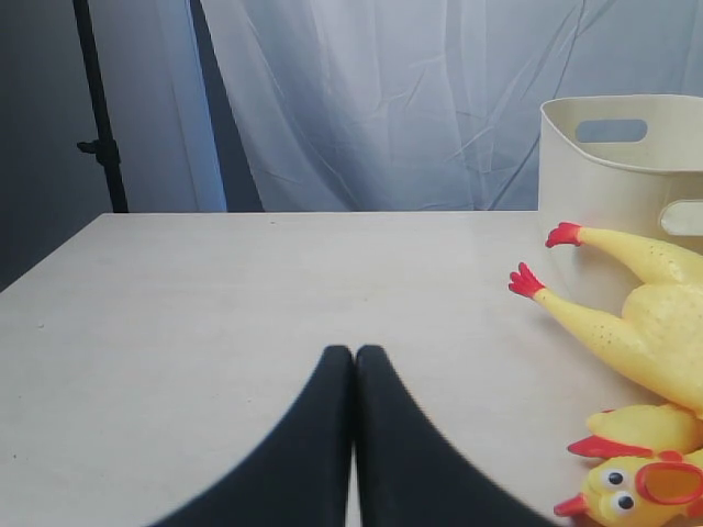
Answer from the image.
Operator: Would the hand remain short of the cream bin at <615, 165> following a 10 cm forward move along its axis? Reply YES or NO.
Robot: YES
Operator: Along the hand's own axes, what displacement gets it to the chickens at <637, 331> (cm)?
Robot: right 17.7, down 10.2 and forward 19.8
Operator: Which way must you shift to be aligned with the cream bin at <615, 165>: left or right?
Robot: right
